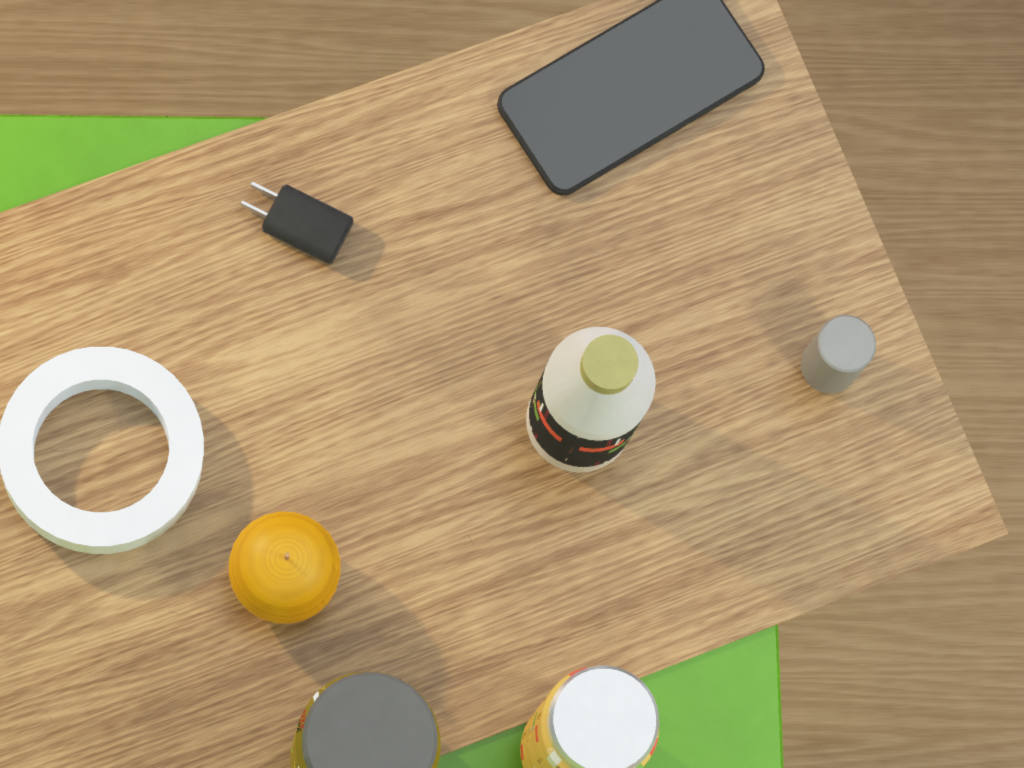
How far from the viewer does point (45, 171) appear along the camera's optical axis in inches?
78.30

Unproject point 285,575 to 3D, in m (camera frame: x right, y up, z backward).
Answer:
(-0.123, -0.104, -1.890)

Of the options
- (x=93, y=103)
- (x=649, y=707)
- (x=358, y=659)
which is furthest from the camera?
(x=93, y=103)

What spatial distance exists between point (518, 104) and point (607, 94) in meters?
0.053

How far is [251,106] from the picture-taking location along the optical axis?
270.0 cm

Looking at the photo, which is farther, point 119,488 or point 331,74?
point 331,74

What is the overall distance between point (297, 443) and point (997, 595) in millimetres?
871

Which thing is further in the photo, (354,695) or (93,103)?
(93,103)

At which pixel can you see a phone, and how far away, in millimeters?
(628,89), 2025 millimeters

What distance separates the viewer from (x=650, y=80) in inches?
79.83

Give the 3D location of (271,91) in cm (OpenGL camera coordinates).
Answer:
(-18.7, 22.8, -270.4)

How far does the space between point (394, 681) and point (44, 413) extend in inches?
10.39

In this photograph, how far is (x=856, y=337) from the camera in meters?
1.955

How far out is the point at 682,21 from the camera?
6.687ft

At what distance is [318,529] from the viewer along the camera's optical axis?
190.8 cm

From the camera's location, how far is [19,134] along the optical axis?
6.537 feet

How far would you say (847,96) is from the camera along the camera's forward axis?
275.1 cm

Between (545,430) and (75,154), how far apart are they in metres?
0.318
